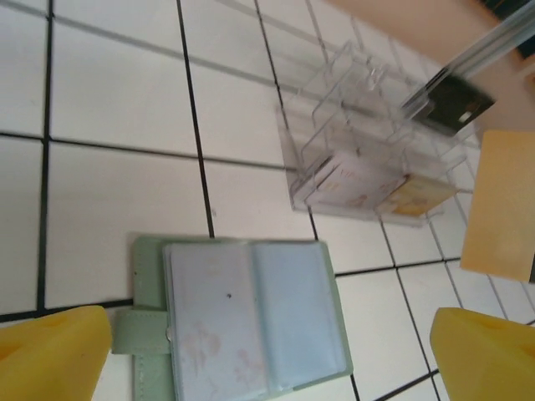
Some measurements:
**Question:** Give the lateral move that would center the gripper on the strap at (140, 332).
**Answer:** left by 6.8 centimetres

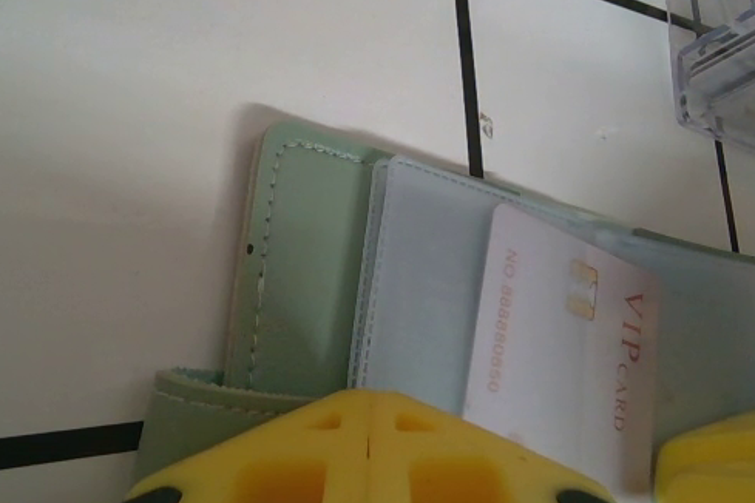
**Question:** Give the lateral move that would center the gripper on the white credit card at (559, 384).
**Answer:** right by 3.8 centimetres

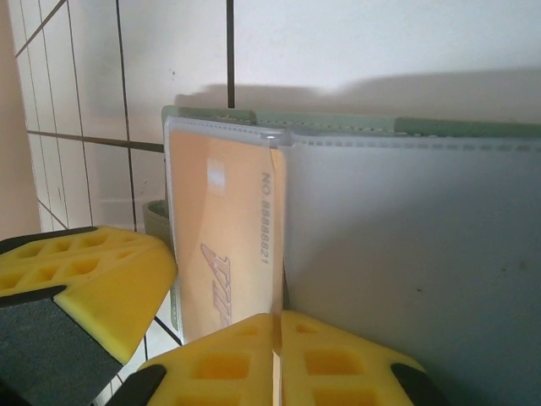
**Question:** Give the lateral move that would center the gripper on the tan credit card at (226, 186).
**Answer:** left by 1.4 centimetres

